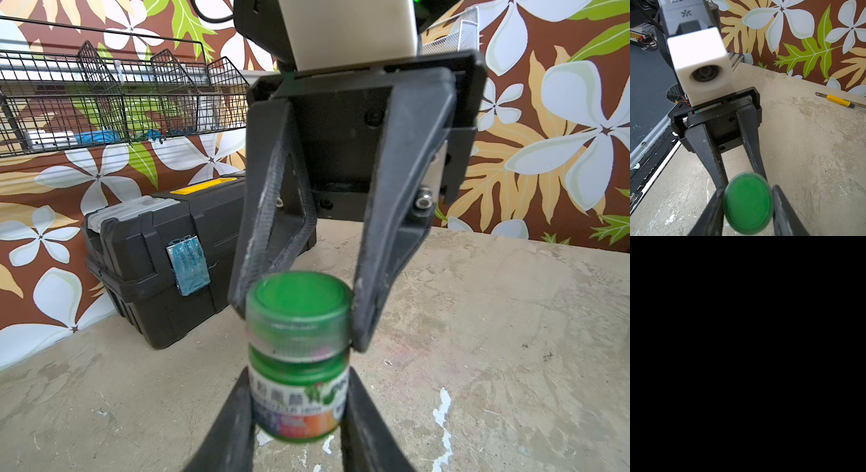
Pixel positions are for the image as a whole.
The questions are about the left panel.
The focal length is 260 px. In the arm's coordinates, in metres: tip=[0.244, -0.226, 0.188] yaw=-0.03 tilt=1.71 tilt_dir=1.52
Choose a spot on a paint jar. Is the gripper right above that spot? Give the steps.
Paint jar: pixel (296, 404)
Where the gripper would land: (301, 382)
Offset right in the picture: about 0.001 m
Offset up in the picture: about -0.022 m
Picture right, in the arm's axes = (cos(yaw), sin(yaw)) = (cos(-0.03), sin(-0.03)) = (1.000, -0.030)
Picture up, in the arm's axes = (-sin(yaw), cos(yaw)) = (0.030, 1.000)
Move = offset right * picture right + offset up * picture up = 0.001 * (1.000, -0.030) + (-0.022) * (0.030, 1.000) = (0.000, -0.022) m
New position = tip + move = (0.244, -0.226) + (0.000, -0.022) = (0.244, -0.248) m
Distance to move = sqrt(0.000^2 + (-0.022)^2) = 0.022 m
Lined up (within 0.02 m)? 0.022 >= 0.02, so no
